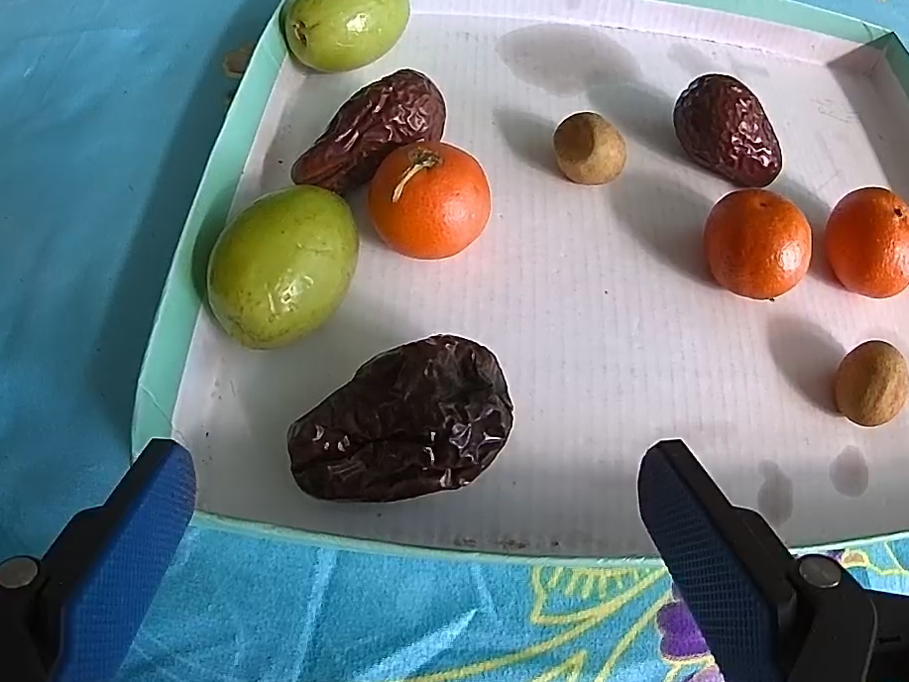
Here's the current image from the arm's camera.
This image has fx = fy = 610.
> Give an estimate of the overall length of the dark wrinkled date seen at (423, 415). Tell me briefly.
5.5 cm, roughly.
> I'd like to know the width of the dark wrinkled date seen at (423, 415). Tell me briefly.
My estimate is 3.5 cm.
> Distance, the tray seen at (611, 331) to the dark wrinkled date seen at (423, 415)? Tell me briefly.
Looks like 7.1 cm.
